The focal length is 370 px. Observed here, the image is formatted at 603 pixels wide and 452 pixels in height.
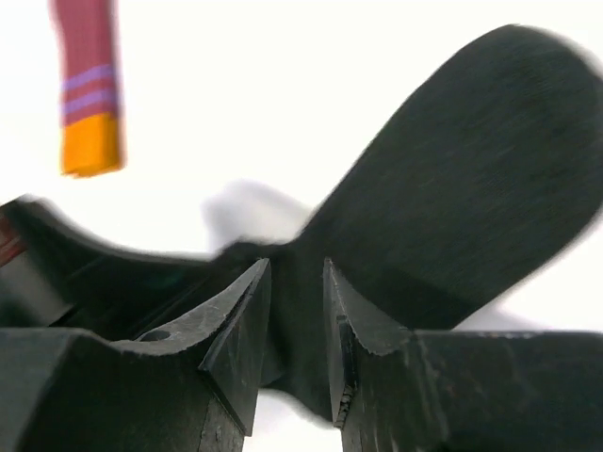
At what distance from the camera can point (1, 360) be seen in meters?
0.032

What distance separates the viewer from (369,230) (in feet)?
0.609

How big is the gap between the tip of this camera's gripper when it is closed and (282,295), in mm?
65

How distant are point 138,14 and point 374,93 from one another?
21.2 cm

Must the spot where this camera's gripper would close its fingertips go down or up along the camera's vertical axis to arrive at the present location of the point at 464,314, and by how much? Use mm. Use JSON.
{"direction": "down", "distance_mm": 22}

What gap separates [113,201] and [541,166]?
30.4 centimetres

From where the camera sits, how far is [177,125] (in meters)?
0.262

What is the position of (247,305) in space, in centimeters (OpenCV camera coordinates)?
(-1.6, 2.1, 9.7)

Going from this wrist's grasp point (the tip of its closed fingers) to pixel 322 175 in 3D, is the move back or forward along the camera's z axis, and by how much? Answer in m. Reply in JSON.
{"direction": "forward", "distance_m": 0.052}

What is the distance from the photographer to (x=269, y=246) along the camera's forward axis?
0.702 feet

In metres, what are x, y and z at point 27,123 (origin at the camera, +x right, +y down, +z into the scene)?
(-0.298, -0.106, 0.387)

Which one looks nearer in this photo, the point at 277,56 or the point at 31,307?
the point at 31,307

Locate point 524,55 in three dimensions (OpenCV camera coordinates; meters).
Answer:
(0.087, -0.069, 0.149)

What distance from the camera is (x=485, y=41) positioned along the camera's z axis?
0.156m

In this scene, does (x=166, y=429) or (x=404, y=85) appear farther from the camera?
(x=404, y=85)

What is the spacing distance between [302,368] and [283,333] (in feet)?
0.073

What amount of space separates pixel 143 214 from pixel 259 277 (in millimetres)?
203

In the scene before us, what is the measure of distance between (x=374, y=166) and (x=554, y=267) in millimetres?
89

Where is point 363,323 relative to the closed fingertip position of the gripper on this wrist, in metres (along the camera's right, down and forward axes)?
(0.018, 0.004, -0.065)

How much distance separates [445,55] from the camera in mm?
166

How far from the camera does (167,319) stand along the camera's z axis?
0.606ft

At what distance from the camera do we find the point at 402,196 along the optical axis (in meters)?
0.177

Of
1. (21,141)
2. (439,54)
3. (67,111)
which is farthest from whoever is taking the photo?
(21,141)

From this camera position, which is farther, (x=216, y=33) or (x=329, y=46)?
(x=216, y=33)

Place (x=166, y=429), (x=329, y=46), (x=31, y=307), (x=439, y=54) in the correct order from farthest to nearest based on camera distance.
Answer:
1. (x=329, y=46)
2. (x=439, y=54)
3. (x=31, y=307)
4. (x=166, y=429)

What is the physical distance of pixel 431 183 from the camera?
0.171m

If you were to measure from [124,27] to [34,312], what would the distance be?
242 mm
